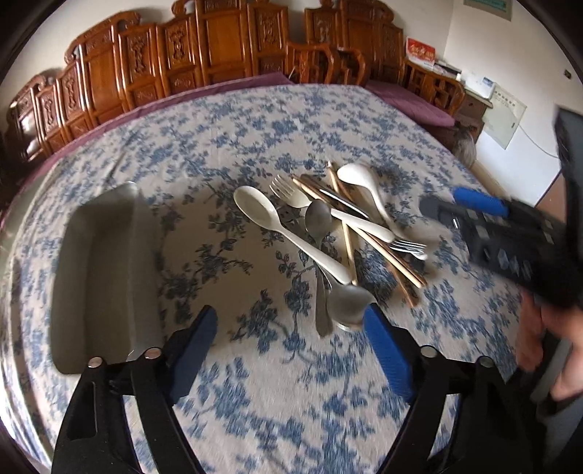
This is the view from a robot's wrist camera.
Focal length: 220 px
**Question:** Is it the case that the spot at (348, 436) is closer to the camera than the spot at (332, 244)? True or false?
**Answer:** True.

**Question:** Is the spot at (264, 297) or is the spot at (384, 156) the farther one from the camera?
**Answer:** The spot at (384, 156).

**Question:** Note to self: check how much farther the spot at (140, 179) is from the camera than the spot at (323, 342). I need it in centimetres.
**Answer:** 11.2 centimeters.

